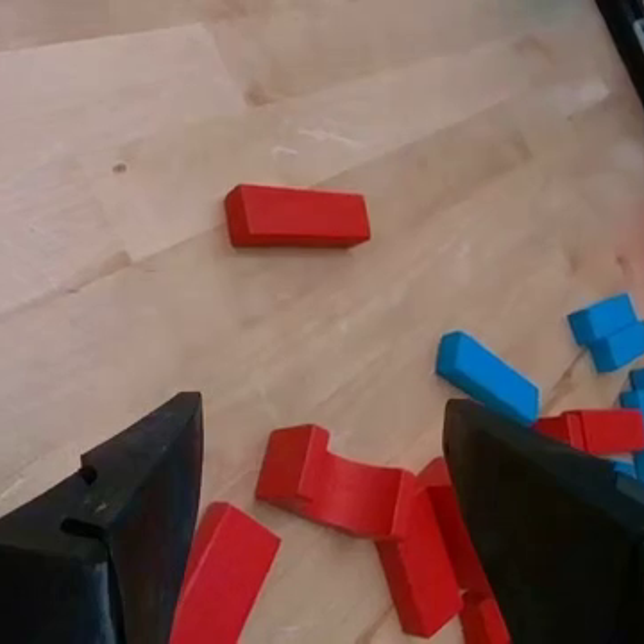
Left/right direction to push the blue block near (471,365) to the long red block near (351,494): left.
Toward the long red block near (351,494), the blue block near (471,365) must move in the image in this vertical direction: down.
